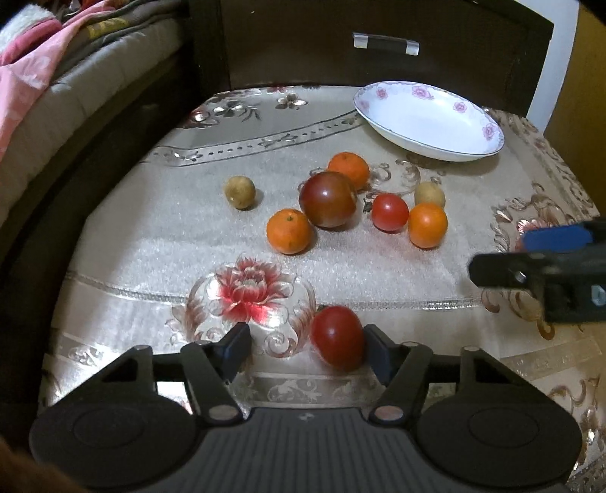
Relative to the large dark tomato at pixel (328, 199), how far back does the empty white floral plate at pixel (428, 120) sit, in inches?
4.3
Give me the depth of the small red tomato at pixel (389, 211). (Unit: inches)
7.6
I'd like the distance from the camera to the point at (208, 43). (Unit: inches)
11.7
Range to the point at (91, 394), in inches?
2.0
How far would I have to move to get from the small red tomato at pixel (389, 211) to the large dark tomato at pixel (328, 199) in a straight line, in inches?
1.8
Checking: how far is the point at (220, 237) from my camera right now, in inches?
8.1
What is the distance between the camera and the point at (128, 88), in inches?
8.9
